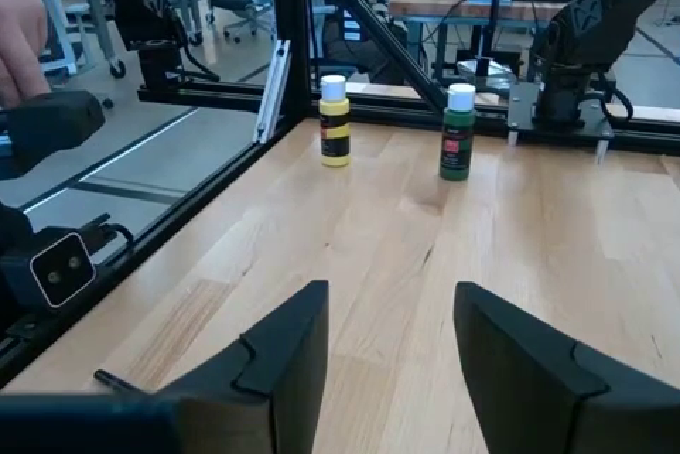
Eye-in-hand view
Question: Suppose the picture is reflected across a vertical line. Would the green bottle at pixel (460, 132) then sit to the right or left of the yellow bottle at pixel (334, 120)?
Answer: left

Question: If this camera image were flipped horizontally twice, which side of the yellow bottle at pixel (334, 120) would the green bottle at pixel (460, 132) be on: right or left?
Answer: right

